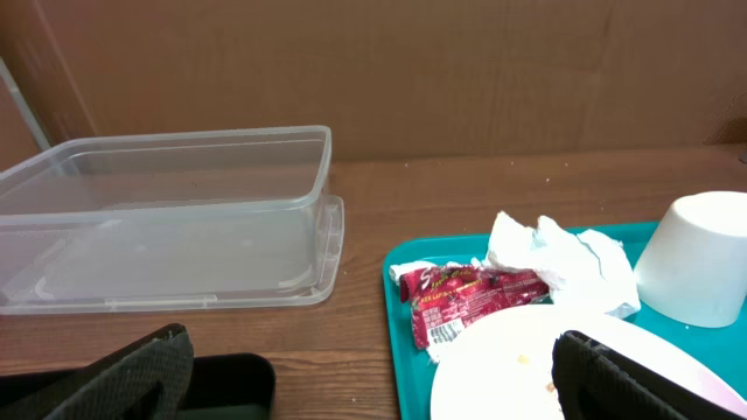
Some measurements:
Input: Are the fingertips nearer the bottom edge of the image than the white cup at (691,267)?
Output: yes
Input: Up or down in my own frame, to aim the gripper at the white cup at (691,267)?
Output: down
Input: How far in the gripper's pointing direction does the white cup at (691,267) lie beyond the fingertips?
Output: 16.4 centimeters
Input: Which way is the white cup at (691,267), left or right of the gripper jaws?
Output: right
